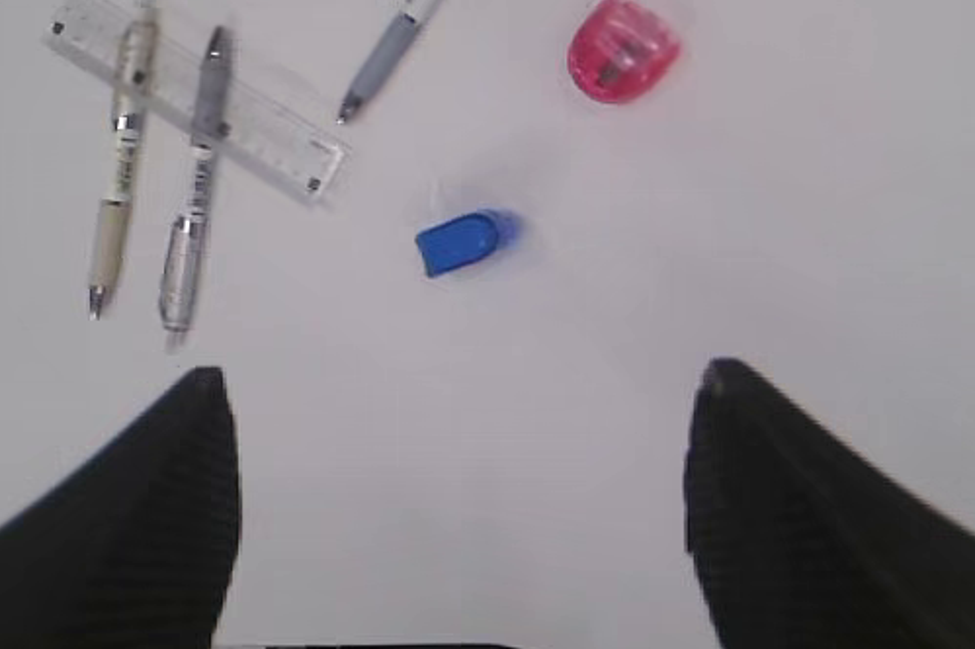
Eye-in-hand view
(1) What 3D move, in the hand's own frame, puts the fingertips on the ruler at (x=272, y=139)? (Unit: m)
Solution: left 0.077 m, down 0.086 m, forward 0.307 m
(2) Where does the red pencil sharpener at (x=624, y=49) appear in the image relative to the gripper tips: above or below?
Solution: above
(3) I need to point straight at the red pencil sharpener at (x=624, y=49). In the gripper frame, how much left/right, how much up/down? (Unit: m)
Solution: right 0.072 m, down 0.033 m
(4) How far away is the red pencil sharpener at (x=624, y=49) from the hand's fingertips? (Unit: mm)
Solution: about 279 mm
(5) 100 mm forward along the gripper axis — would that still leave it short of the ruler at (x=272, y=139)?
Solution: yep
